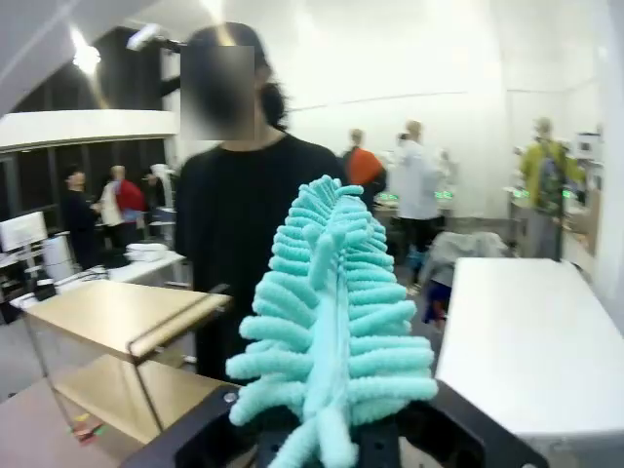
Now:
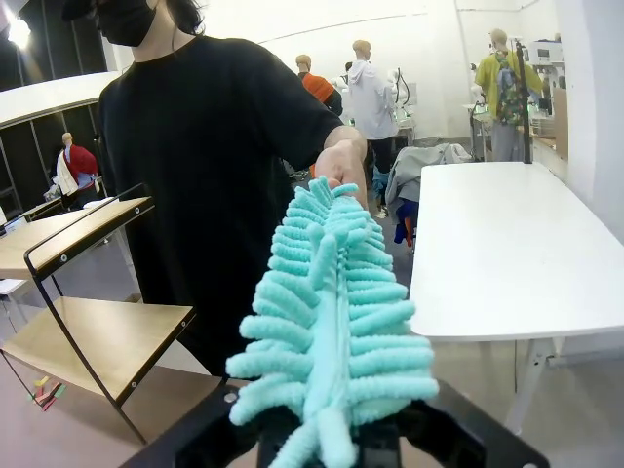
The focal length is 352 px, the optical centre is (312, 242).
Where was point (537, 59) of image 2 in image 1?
[578, 152]
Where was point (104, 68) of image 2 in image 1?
[160, 107]
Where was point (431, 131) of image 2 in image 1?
[470, 210]
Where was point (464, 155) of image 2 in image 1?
[500, 245]
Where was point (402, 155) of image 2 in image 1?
[440, 240]
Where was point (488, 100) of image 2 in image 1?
[528, 188]
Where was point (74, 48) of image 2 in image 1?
[134, 81]
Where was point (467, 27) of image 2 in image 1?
[514, 108]
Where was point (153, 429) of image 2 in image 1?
out of view
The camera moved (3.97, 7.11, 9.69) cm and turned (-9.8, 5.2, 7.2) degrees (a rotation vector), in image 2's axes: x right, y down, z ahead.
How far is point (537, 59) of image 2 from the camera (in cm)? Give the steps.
Same point in image 1: (578, 152)
Lens distortion: too large to triangulate
Depth by eye ~ 179.9 cm
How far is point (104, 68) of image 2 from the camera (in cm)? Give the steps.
Same point in image 1: (160, 107)
Lens distortion: too large to triangulate
Depth by eye ~ 579.8 cm
